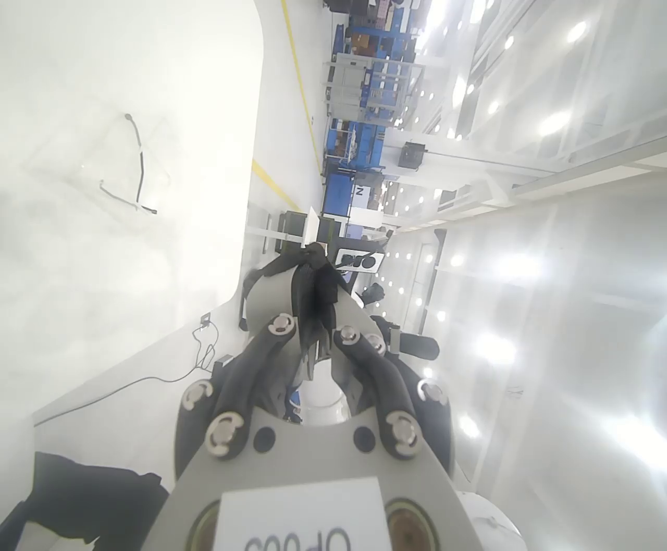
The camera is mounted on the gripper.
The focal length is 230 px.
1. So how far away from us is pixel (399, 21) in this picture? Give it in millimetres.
approx. 4097 millimetres
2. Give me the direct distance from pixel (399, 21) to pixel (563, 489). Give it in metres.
approx. 7.574 metres
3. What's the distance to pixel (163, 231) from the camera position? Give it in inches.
approx. 12.5 inches
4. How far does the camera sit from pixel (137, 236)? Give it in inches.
approx. 10.9 inches
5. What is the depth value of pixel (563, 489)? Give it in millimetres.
approx. 3052 millimetres
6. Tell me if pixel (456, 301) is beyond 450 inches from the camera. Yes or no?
no
